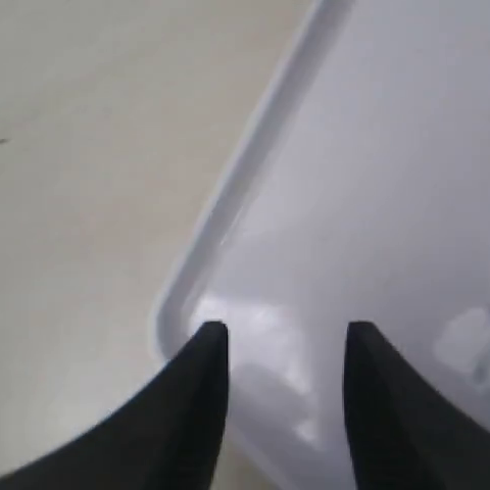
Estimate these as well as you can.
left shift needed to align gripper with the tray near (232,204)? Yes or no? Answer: yes
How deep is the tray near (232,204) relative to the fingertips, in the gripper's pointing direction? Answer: approx. 14.6 cm
